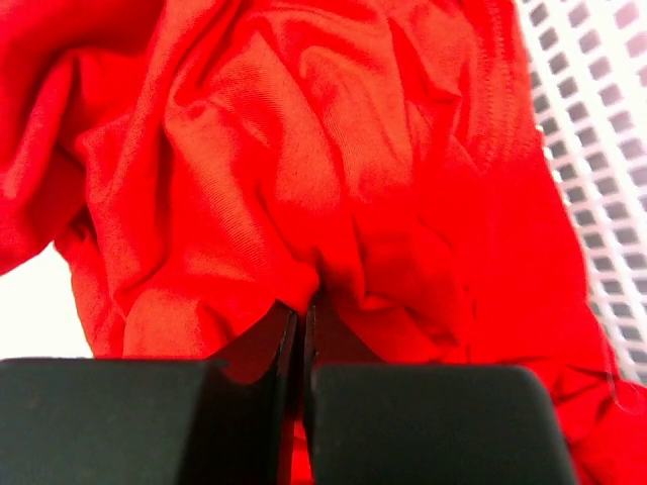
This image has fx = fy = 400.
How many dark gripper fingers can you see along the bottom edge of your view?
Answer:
There are two dark gripper fingers.
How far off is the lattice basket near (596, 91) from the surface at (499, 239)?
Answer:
About 2.4in.
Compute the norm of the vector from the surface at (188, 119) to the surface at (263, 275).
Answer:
About 2.1in.
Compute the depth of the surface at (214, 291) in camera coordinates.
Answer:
About 5.0in.
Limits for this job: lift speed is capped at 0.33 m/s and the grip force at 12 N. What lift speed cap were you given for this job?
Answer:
0.33 m/s
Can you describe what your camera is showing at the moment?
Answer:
A crumpled piece of bright red fabric fills most of the view, with the dark tips of a gripper at the bottom appearing to pinch it. On the right is a white surface with a grid of square holes, and a bright white area shows at the left.
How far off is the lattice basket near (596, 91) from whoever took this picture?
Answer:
About 5.4in.
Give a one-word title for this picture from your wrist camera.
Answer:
Fabric
